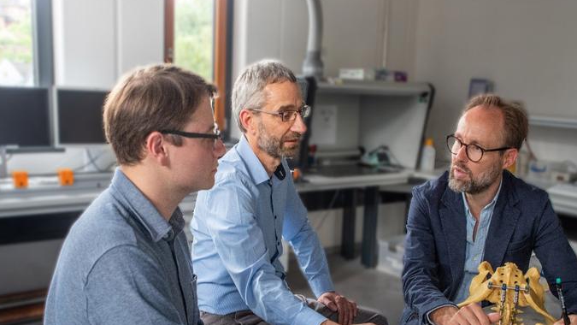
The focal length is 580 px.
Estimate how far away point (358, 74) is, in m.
3.936
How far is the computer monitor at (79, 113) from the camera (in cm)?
309.4
